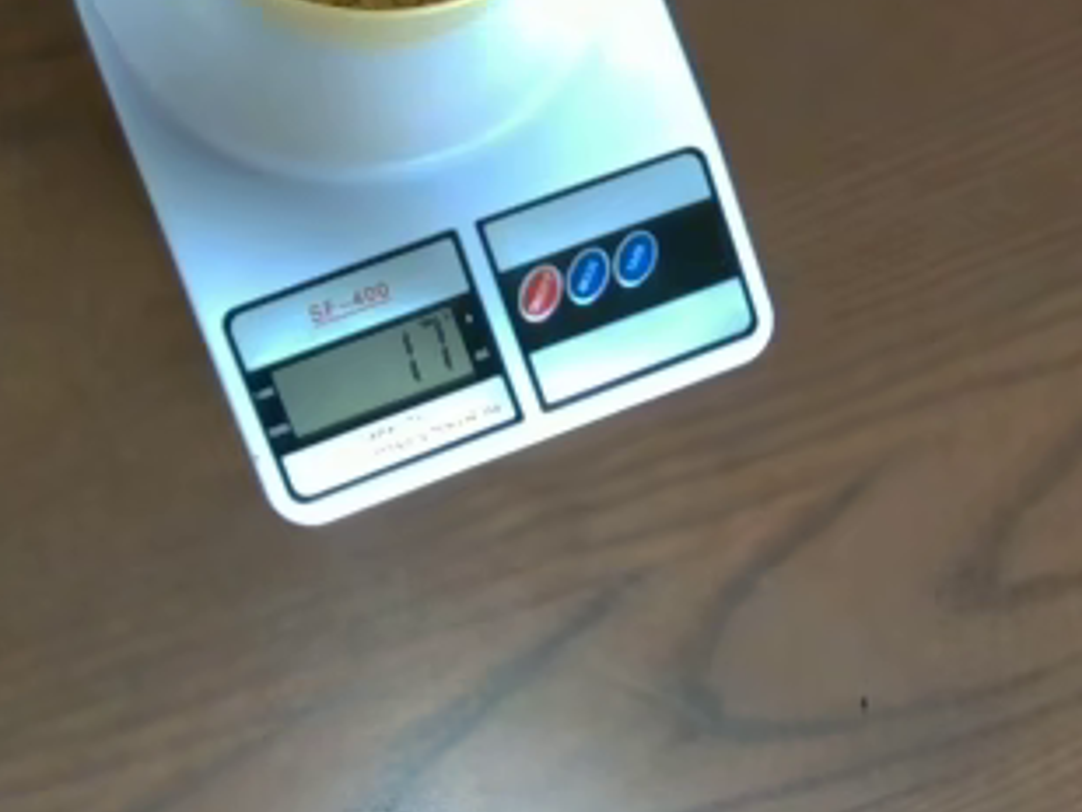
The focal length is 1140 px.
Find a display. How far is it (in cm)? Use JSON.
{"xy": [383, 369], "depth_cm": 30.9}
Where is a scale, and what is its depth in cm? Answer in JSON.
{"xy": [435, 173], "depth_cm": 30.7}
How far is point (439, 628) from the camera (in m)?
0.328
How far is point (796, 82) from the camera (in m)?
0.343
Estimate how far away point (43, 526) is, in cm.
31.7
